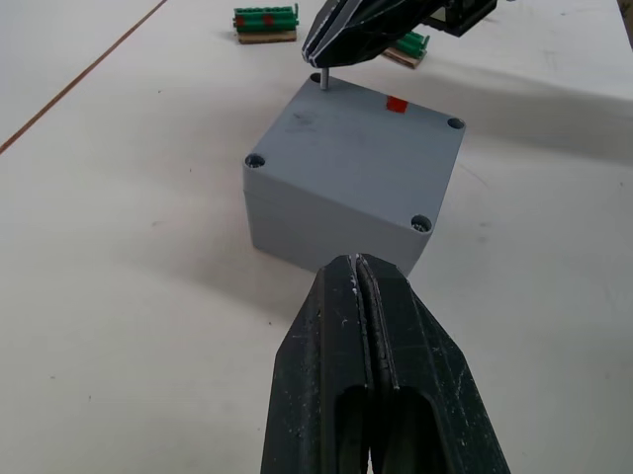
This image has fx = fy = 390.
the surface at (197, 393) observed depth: 15.5 centimeters.
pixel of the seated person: No seated person in this image.
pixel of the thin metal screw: (323, 81)
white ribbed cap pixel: Not visible.
